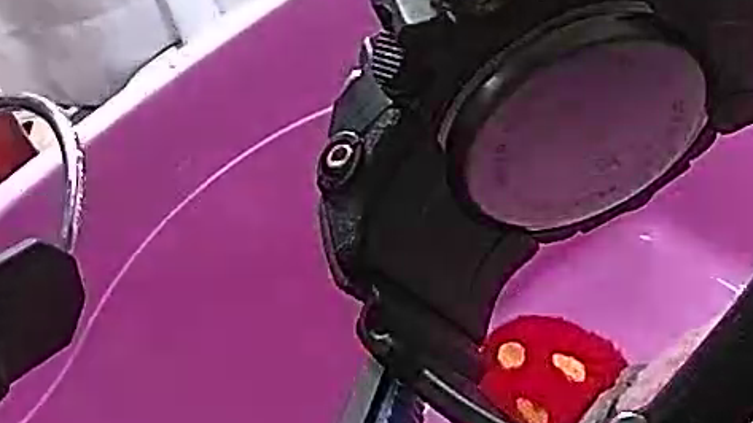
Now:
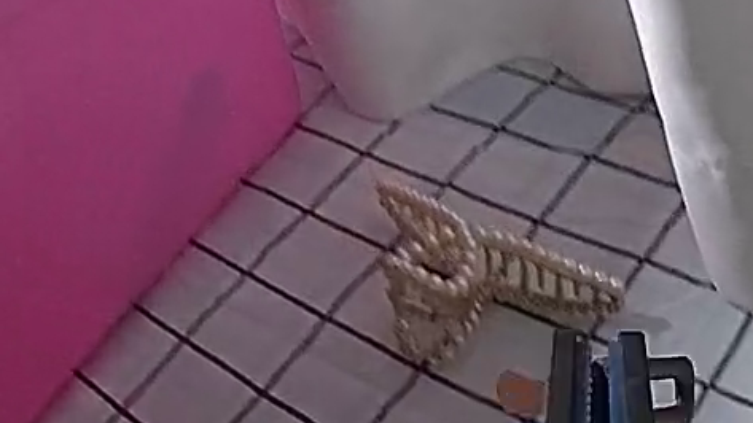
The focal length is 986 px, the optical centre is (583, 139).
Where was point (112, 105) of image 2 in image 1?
out of view
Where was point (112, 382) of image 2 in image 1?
out of view
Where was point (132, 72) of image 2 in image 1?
out of view
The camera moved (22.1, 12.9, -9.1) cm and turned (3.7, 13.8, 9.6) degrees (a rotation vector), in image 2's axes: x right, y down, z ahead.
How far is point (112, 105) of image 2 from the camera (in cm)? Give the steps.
Same point in image 1: out of view, so can't triangulate
Depth by eye ≈ 33.3 cm
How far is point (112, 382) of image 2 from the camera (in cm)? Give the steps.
Same point in image 1: out of view, so can't triangulate
Depth by eye ≈ 35.0 cm
